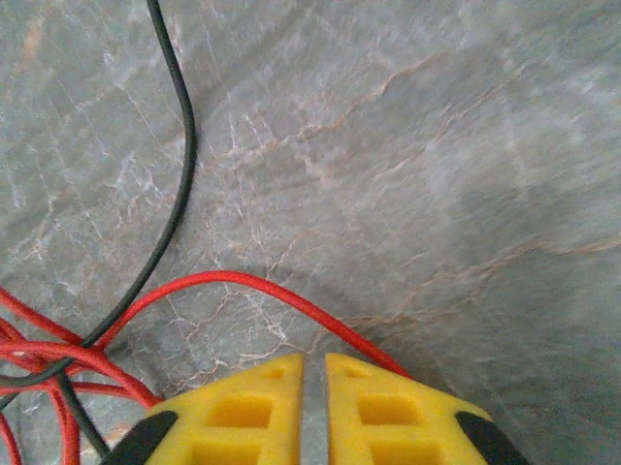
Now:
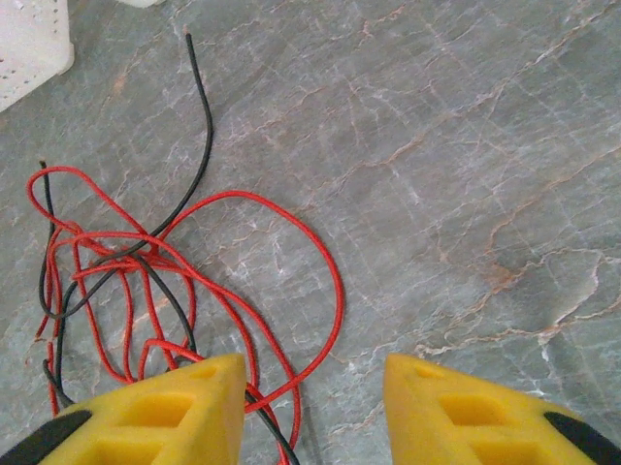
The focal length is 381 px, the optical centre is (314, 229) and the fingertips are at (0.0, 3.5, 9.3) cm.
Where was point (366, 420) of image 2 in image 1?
out of view
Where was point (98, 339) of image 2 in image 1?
out of view
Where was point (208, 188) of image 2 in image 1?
[190, 247]
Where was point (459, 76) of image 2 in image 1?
out of view
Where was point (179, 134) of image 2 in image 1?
[136, 138]
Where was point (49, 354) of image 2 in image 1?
out of view
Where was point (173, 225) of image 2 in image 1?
[134, 308]
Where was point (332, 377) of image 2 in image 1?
out of view
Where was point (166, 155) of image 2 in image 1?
[115, 175]
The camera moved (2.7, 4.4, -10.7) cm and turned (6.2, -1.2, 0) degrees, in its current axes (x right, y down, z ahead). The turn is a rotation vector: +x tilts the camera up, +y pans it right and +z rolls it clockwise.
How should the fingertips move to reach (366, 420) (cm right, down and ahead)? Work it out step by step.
In image 1: out of view, so can't triangulate
Depth ≈ 17.3 cm
Right of the camera = (x - centre x) * depth / focal length = (366 - 314) * 17.3 / 381 = 2.4 cm
Down from the camera = (y - centre y) * depth / focal length = (420 - 229) * 17.3 / 381 = 8.7 cm
From the fingertips = (right, down, depth) - fingertips = (2.4, 8.7, 17.3) - (0.0, 3.5, 9.3) = (2.4, 5.2, 8.0) cm
Between the fingers? no
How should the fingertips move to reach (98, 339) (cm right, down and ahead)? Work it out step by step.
In image 1: out of view, so can't triangulate
Depth ≈ 25.7 cm
Right of the camera ≈ -14.8 cm
Down from the camera ≈ 7.5 cm
From the fingertips = (right, down, depth) - fingertips = (-14.8, 7.5, 25.7) - (0.0, 3.5, 9.3) = (-14.8, 4.0, 16.4) cm
Between the fingers? no
